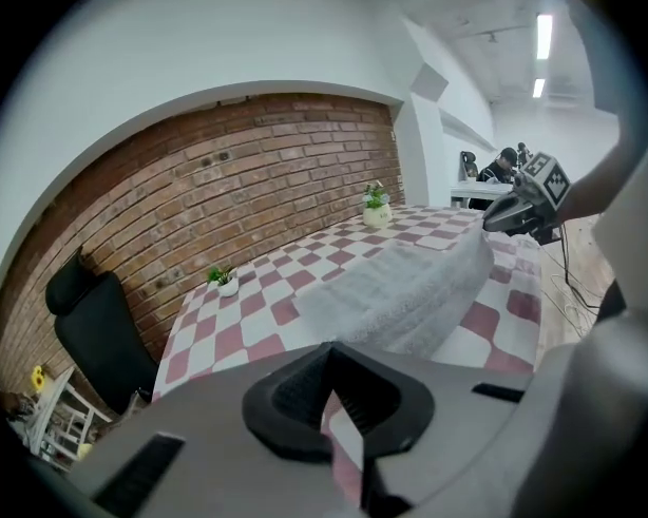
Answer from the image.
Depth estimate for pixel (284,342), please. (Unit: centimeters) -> approx. 24.8 cm
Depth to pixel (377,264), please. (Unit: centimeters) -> approx. 36.6 cm
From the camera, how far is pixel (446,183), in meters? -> approx. 1.014 m
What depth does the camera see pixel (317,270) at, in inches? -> approx. 17.4 in
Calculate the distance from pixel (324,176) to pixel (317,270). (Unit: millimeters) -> approx. 546 mm
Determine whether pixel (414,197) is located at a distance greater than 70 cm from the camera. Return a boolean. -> true
